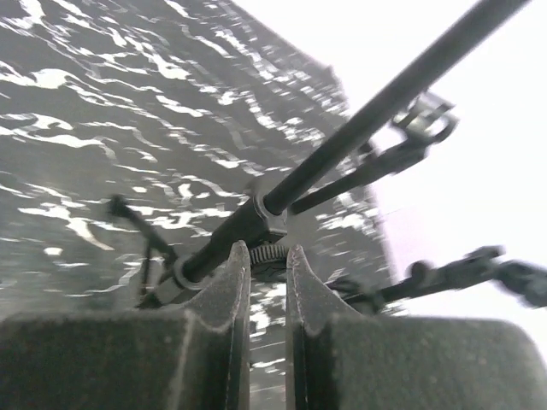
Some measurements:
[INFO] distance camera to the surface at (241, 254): 13 cm
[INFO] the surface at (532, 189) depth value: 47 cm
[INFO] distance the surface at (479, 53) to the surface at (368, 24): 26 cm
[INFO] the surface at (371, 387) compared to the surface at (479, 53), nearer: the surface at (371, 387)
